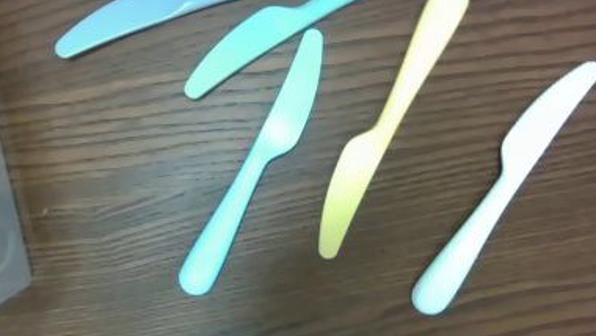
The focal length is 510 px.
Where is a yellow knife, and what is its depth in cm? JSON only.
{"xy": [364, 151], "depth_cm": 29.9}
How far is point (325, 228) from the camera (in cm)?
30.9
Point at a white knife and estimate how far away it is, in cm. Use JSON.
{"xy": [532, 135], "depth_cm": 29.4}
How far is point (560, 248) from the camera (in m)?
0.304
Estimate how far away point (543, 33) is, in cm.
29.3
